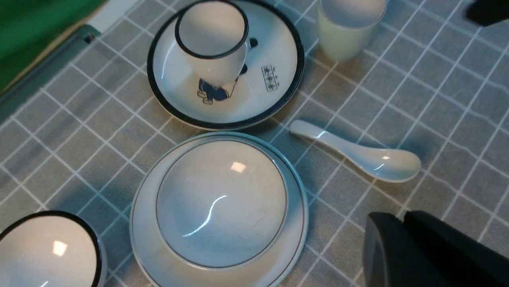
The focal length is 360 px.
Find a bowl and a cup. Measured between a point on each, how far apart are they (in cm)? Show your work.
Bowl: at (221, 200), depth ≈ 37.5 cm
Cup: at (348, 17), depth ≈ 42.2 cm
Offset across the image ≈ 25.3 cm
Depth offset = 42.2 - 37.5 = 4.7 cm
Total distance = √(offset across the image² + depth offset²) = √(25.3² + 4.7²) = 25.7 cm
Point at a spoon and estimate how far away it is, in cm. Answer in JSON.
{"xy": [391, 164], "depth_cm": 39.1}
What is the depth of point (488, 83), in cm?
43.8
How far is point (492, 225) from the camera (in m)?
0.370
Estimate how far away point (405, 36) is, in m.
0.470
